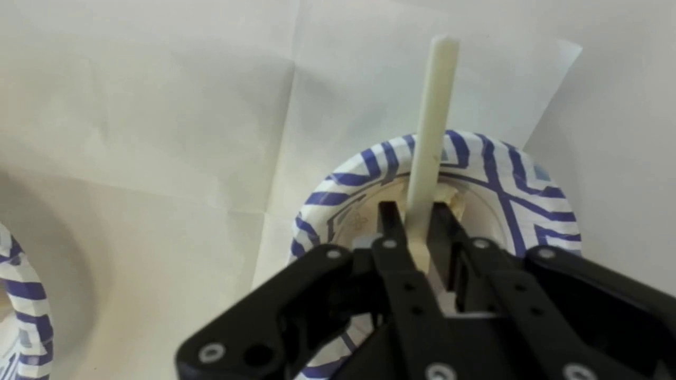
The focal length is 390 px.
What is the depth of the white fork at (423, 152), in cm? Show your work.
Actual span ≈ 1.1 cm
Endpoints: (414, 151), (441, 155)
Span in the image = √((441 - 414)² + (155 - 151)²) = 27 px
Distance = focal length × actual span / span in the image = 390 × 1.1 / 27 = 15.9 cm
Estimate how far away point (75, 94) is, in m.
0.179
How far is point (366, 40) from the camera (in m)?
0.192
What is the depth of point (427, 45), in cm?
19.7
